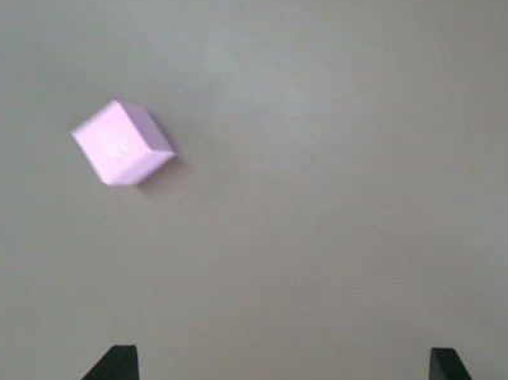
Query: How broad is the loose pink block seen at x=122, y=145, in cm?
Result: 8 centimeters
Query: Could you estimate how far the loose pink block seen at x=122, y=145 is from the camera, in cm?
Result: 49 centimeters
